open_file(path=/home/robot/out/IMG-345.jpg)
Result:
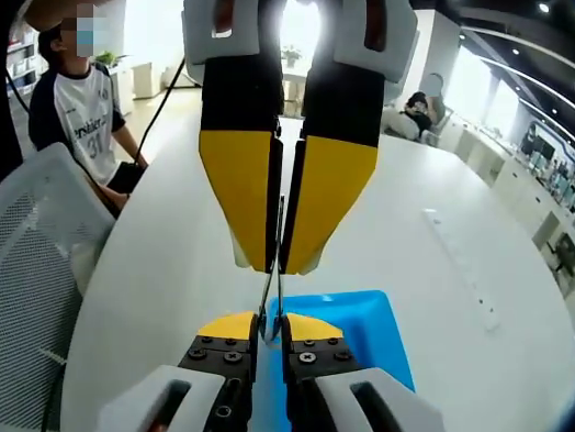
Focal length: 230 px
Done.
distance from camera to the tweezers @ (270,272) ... 80 mm.
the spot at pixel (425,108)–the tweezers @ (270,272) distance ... 2423 mm.
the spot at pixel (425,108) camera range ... 1792 mm.
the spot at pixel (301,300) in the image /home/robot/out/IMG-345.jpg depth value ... 201 mm.
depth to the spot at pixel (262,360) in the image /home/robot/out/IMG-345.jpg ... 197 mm.
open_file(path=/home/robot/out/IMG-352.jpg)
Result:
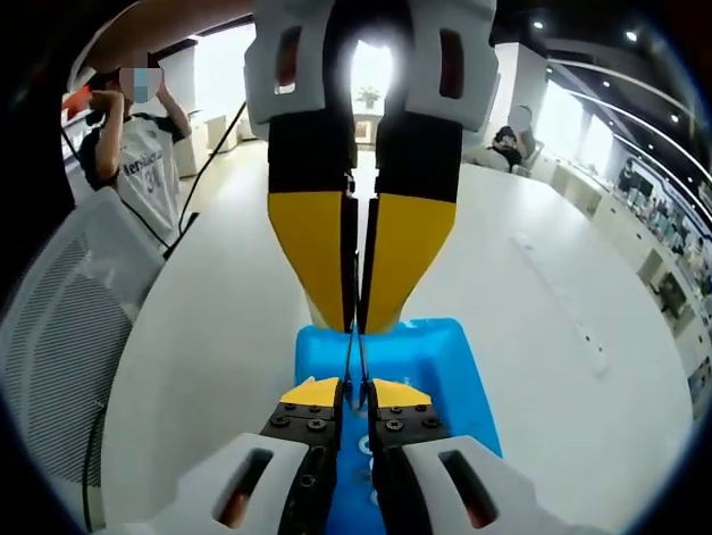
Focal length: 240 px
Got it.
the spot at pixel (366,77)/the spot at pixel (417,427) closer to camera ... The spot at pixel (417,427).
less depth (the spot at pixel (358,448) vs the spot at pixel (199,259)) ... The spot at pixel (358,448).
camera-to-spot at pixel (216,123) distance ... 2778 mm.
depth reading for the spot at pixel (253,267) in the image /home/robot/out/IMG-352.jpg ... 278 mm.
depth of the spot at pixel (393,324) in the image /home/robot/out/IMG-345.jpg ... 193 mm.
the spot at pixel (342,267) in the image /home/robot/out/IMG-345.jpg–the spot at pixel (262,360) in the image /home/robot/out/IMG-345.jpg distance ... 162 mm.
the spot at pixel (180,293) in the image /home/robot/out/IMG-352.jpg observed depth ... 236 mm.
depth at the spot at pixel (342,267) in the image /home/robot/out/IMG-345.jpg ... 304 mm.
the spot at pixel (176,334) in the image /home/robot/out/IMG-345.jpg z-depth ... 197 mm.
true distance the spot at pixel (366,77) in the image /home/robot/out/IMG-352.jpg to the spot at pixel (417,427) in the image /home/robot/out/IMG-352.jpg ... 3424 mm.
